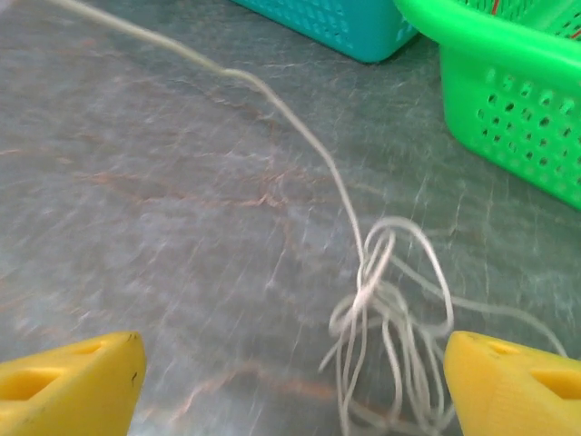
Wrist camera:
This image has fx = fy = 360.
For someone standing in front of the camera and facing it, is the green basket @ (511, 52) to their left or right?
[A] right
[B] left
Answer: B
Which border of the frame, left or right, lies nearest the green basket @ (511, 52)?
[A] left
[B] right
Answer: B
